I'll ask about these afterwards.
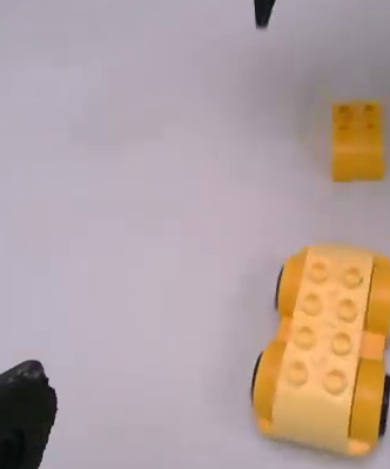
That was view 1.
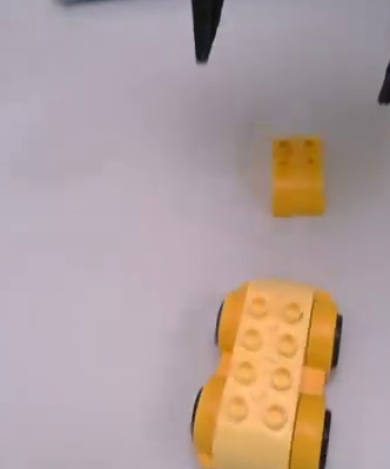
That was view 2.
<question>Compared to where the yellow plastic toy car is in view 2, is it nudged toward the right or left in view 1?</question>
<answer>Right.</answer>
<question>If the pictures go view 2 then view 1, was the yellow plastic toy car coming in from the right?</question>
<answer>No.</answer>
